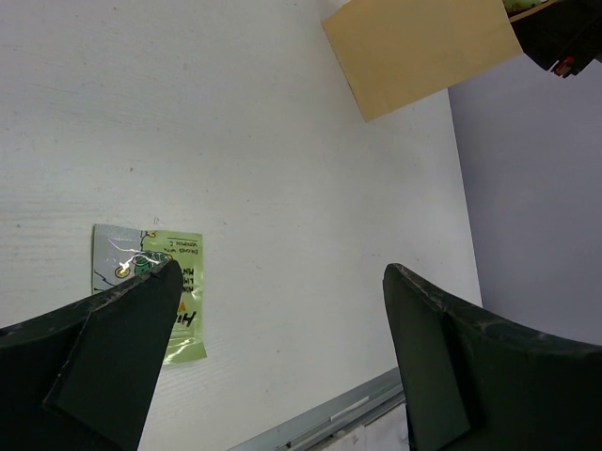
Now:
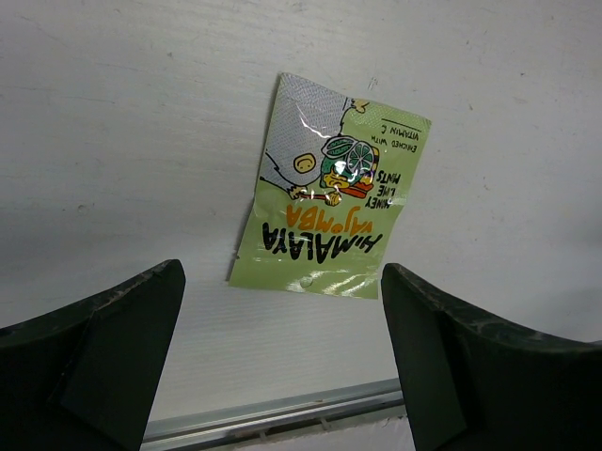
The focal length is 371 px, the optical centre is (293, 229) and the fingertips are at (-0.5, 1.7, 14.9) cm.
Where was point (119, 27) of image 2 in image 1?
out of view
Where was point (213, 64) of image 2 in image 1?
[48, 226]
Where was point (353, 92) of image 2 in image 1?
[144, 227]
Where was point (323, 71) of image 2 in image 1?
[122, 219]
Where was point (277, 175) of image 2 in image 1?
[106, 283]
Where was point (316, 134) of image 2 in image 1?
[126, 253]
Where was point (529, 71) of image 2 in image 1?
[252, 198]
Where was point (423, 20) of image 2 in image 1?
[175, 184]
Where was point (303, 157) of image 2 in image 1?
[120, 268]
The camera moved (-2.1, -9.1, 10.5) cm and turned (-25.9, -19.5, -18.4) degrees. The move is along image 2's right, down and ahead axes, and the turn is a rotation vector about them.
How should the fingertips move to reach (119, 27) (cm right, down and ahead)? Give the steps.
Same point in image 1: out of view, so can't triangulate
Depth ≈ 13.4 cm
Right of the camera ≈ -6.4 cm
Down from the camera ≈ -7.4 cm
From the fingertips = (right, down, depth) - fingertips = (-6.4, -7.4, 13.4) - (-0.5, 1.7, 14.9) = (-5.9, -9.1, -1.5) cm
If I closed now, would that point be between the fingertips? no
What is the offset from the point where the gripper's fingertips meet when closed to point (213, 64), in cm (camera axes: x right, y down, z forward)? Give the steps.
Same point in image 1: (48, 226)
Lens distortion: small
Without the rotation = (48, 226) rotated by (25.9, 19.5, 18.4) degrees = (218, 0)
Parallax in y = 0 - 64 = -64 px
Pixels from centre = 0 - 229 = -229 px
Depth = (focal length * move down - pixels from centre * move ahead) / parallax = (371 * (-9.1) - (-229) * 10.5) / (-64) = (-3376.1 - (-2404.5)) / (-64) = -971.6 / (-64) = 15.2 cm
Right of the camera = (x - centre x) * depth / focal length = (213 - 293) * 15.2 / 371 = -3.3 cm
Down from the camera = (y - centre y) * depth / focal length = (64 - 229) * 15.2 / 371 = -6.8 cm
From the fingertips = (right, down, depth) - fingertips = (-3.3, -6.8, 15.2) - (-0.5, 1.7, 14.9) = (-2.8, -8.5, 0.3) cm
If I closed now, would that point be between the fingertips? no
